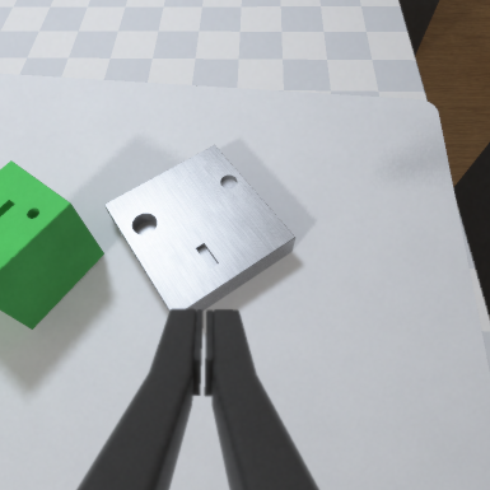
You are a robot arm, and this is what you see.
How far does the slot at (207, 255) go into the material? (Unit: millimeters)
5
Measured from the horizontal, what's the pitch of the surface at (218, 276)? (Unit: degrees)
1
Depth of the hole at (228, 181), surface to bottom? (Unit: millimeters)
5
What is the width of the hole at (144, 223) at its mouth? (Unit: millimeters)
18
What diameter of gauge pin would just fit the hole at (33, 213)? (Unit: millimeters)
7
